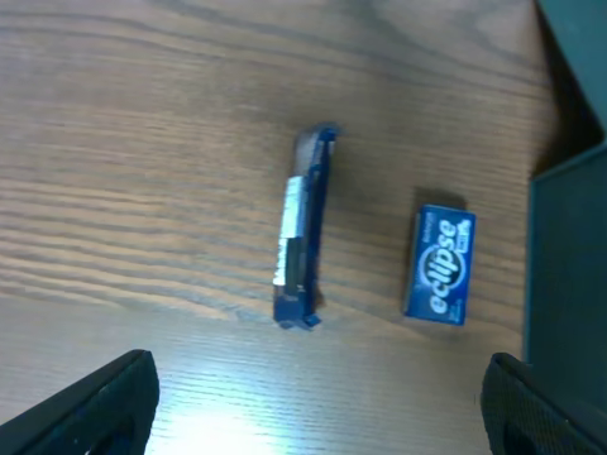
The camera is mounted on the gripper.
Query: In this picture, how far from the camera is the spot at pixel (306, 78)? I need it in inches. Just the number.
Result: 12.4
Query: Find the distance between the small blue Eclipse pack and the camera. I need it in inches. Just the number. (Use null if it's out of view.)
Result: 10.6
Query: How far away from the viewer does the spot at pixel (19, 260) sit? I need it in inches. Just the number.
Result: 11.4
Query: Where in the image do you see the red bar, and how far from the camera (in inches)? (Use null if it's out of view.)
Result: null
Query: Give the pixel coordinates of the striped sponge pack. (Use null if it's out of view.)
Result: null
